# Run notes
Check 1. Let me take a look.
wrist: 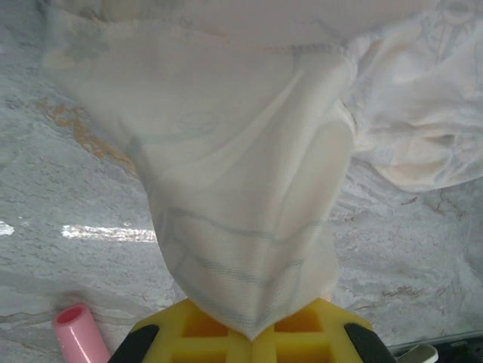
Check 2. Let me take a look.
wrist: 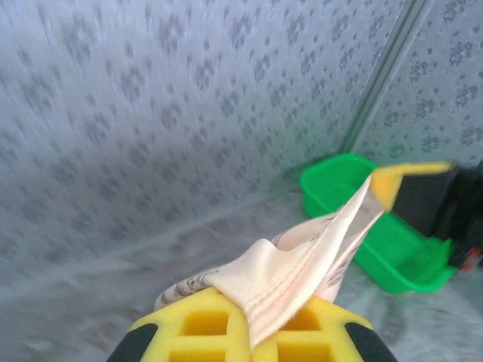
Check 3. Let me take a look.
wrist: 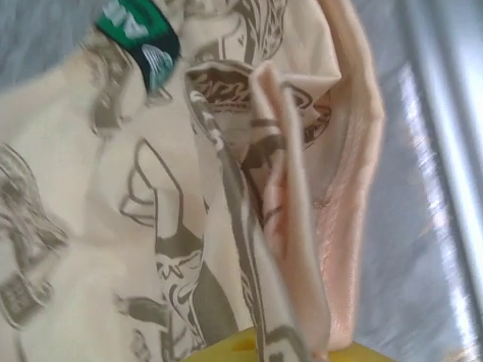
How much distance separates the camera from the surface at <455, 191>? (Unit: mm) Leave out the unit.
205
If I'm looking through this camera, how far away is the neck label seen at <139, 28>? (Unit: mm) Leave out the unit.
198
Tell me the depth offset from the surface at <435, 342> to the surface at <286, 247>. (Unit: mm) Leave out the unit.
-117
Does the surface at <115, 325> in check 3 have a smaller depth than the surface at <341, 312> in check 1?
Nope
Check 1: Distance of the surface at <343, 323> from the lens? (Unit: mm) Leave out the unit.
62
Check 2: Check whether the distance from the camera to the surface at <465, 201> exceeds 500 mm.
Nope
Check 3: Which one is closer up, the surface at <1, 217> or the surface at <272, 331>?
surface at <272, 331>
